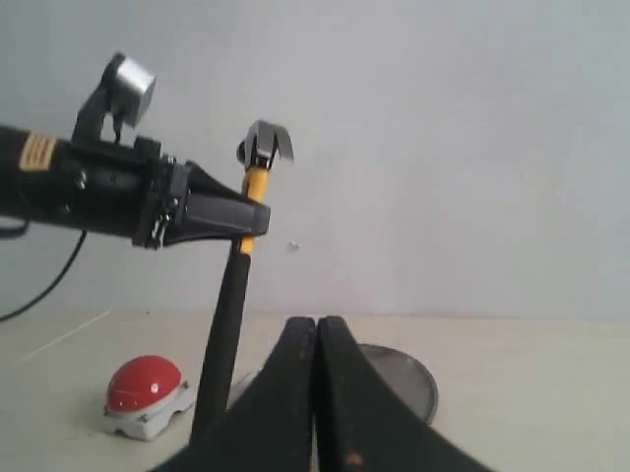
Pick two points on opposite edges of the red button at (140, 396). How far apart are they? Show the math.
Actual span ≈ 9.2 cm
Edges: (118, 369), (166, 427)
Span in the image = √((166 − 118)² + (427 − 369)²) = 75 px
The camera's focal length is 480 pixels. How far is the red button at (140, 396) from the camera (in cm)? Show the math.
Distance = focal length × actual span ÷ span in the image = 480 × 9.2 ÷ 75 = 58.9 cm
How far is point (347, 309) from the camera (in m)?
0.797
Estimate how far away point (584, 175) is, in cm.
59.0
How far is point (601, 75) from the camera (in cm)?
55.1
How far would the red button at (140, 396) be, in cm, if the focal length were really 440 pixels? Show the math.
Distance = focal length × actual span ÷ span in the image = 440 × 9.2 ÷ 75 = 54.0 cm
